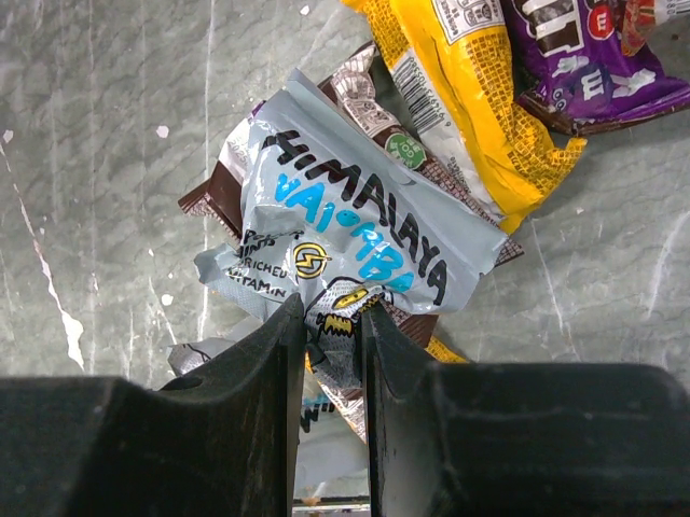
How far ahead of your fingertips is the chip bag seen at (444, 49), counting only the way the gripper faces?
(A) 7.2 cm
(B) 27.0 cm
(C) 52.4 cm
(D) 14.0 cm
A
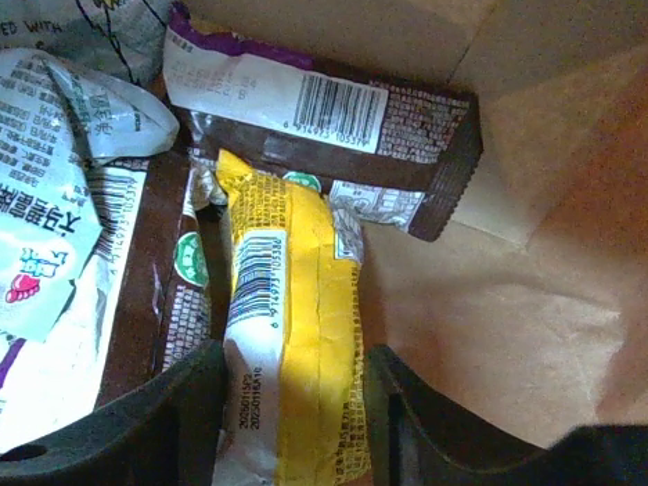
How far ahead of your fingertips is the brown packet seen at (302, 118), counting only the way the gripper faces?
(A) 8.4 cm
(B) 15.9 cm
A
